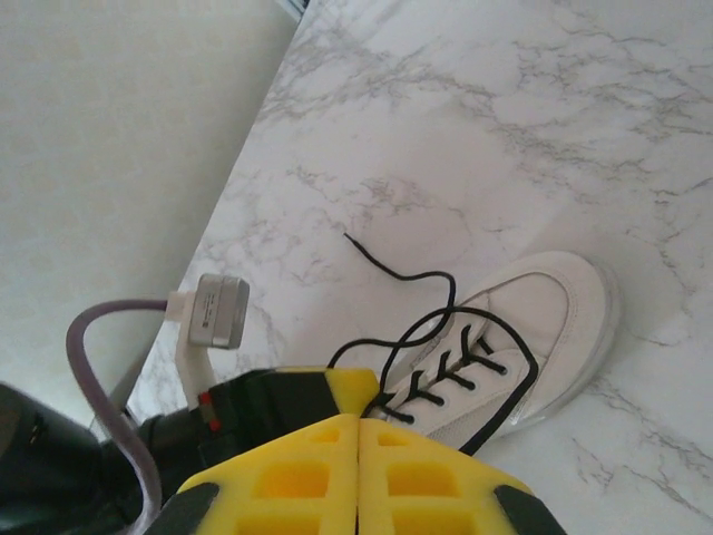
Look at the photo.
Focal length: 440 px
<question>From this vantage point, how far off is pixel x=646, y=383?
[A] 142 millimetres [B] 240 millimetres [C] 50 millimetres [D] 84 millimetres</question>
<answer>B</answer>
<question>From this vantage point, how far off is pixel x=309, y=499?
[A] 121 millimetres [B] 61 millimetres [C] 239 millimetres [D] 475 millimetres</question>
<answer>B</answer>
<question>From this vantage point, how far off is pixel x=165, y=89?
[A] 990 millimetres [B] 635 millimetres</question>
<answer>B</answer>
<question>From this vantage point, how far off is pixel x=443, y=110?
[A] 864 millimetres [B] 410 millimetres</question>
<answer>B</answer>
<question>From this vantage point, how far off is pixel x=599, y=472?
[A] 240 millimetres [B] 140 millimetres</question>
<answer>A</answer>
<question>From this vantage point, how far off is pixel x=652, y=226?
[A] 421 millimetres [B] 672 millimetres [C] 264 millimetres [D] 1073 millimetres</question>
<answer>C</answer>
